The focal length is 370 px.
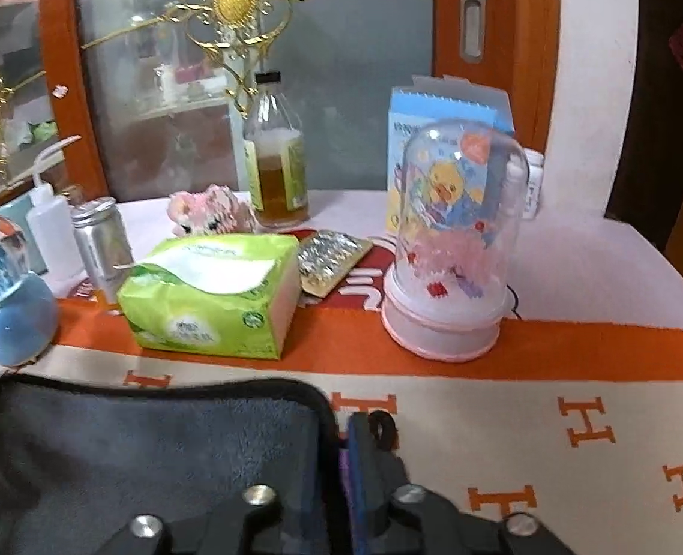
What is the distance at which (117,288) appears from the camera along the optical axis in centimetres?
32.0

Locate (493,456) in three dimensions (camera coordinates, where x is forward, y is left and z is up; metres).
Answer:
(0.207, -0.102, -0.115)

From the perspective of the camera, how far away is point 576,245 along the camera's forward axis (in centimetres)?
45.3

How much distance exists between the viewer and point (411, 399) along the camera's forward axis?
25.0 cm

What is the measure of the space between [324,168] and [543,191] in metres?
0.378

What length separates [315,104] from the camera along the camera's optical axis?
1.817ft

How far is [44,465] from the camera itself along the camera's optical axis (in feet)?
0.558

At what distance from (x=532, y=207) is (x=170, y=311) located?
504mm

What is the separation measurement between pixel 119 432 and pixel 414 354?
23.1 centimetres

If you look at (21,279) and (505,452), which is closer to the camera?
(505,452)

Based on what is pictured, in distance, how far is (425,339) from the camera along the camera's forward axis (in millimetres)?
275

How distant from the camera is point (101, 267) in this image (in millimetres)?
305

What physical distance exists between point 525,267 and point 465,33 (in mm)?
365

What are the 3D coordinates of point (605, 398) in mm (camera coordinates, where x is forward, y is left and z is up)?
(238, -224, -92)

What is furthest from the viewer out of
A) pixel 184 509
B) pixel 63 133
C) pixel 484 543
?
pixel 63 133

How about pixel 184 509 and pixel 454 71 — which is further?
pixel 454 71

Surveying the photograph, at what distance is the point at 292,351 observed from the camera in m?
0.290

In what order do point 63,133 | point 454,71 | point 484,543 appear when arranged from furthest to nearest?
point 63,133
point 454,71
point 484,543

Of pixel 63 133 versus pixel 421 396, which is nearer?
pixel 421 396

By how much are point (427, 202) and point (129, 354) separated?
10.87 inches

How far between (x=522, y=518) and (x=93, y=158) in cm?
78.3

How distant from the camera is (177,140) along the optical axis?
0.597m

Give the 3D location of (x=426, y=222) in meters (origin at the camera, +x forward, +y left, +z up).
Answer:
(0.249, -0.059, 0.039)
